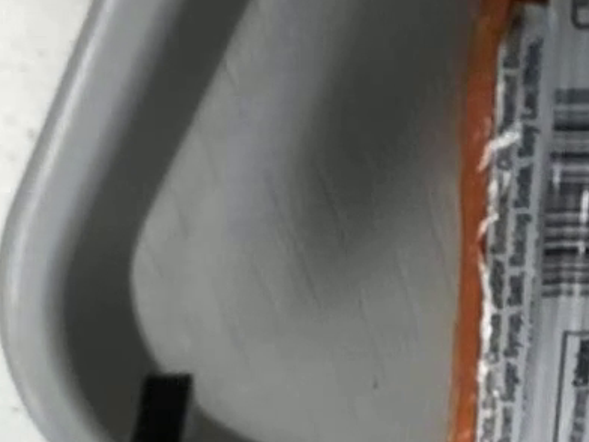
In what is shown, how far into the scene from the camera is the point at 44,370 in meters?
0.190

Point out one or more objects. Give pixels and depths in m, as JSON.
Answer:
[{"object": "grey tray", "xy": [63, 254], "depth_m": 0.179}]

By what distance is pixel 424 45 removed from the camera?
173 millimetres

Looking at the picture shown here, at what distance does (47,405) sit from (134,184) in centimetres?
4.4

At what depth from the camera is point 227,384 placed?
0.208 metres

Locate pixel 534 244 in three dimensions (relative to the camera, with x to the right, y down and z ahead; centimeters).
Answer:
(3.5, 0.4, 15.9)

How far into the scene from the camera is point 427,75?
17.5 cm

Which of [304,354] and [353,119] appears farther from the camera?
[304,354]

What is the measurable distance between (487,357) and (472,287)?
0.012 m

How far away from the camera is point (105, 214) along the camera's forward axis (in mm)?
181

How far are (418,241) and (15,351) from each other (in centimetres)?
7.2

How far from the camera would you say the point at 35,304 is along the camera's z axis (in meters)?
0.183

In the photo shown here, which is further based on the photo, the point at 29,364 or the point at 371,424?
the point at 371,424

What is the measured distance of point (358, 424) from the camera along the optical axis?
210 mm

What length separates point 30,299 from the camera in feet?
0.600

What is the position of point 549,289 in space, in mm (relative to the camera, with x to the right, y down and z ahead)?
(37, 10, 159)

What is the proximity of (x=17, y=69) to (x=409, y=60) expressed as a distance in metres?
0.065
